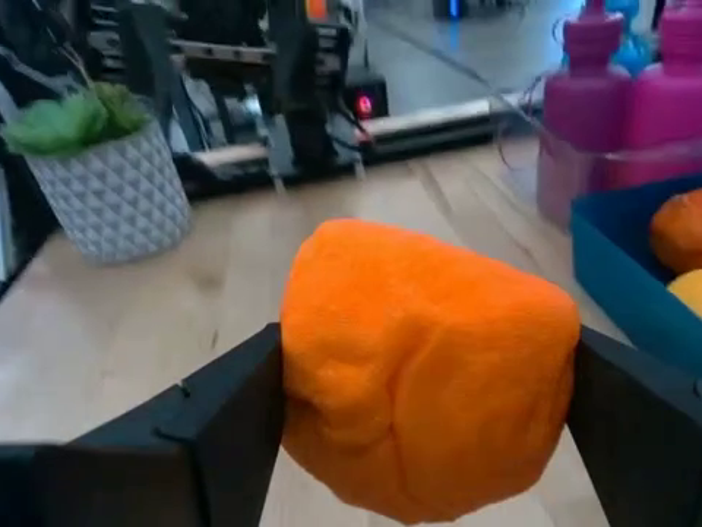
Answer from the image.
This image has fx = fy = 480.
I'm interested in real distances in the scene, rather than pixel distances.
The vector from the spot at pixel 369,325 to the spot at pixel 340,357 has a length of 8 millimeters.
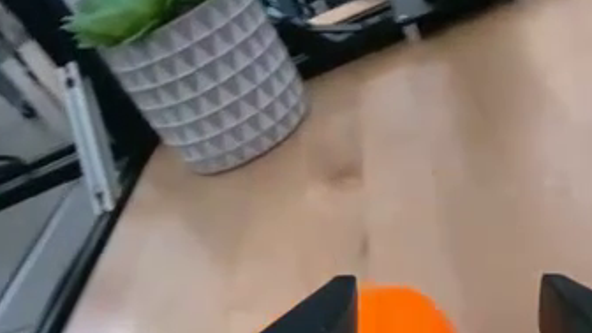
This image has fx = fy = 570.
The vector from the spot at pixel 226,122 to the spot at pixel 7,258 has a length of 2748 millimeters.
